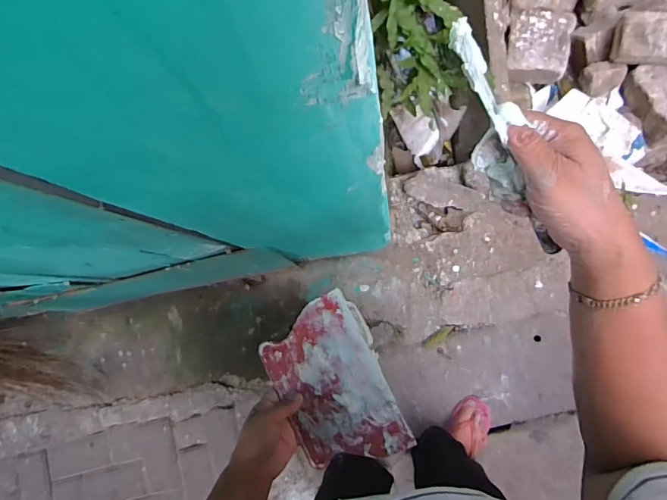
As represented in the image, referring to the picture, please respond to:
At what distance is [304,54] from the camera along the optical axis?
0.866 ft

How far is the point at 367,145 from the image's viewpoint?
438 mm

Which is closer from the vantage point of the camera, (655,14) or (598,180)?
(598,180)

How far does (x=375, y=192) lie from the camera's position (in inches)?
24.10

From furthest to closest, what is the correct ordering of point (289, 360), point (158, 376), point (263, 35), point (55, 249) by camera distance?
point (158, 376)
point (55, 249)
point (289, 360)
point (263, 35)

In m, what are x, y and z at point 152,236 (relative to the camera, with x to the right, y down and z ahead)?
(-0.313, -0.023, 0.737)

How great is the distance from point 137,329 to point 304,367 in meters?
1.067

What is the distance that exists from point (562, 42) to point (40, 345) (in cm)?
188.9

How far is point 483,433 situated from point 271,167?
1035 mm

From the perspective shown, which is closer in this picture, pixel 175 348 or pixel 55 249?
pixel 55 249

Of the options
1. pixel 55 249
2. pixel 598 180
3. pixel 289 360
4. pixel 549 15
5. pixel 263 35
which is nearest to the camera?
pixel 263 35

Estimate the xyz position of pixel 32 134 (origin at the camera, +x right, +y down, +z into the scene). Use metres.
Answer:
(-0.294, -0.113, 0.414)

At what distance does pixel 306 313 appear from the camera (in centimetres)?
58.1

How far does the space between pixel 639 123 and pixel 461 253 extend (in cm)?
58.0

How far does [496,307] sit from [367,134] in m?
0.932

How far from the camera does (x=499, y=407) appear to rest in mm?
1186

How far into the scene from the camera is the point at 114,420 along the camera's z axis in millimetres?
1411

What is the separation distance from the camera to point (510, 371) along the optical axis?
3.873 ft

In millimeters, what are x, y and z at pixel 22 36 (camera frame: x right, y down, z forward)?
(-277, -190, 378)

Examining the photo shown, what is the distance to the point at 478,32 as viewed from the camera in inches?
49.11

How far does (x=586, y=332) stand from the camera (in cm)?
32.8

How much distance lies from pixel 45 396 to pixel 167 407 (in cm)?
46.3

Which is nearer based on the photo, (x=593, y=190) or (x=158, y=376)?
(x=593, y=190)
